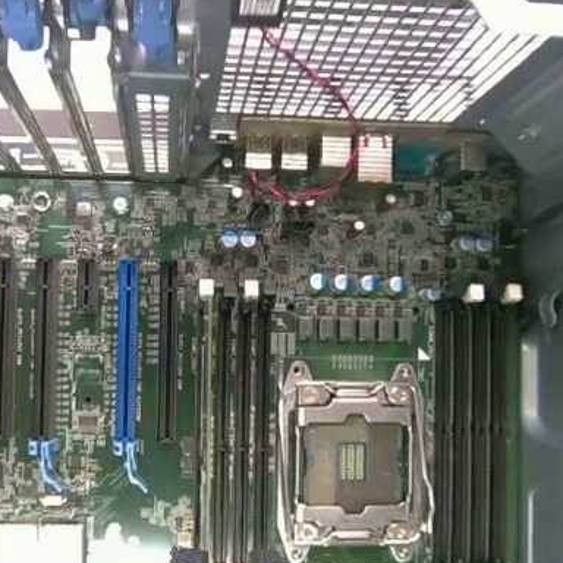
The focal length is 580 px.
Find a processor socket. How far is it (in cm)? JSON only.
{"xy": [355, 488], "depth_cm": 29.8}
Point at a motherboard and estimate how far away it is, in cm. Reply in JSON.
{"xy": [216, 367], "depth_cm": 29.7}
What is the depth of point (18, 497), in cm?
29.1
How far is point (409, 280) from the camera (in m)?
0.306
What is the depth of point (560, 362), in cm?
28.3
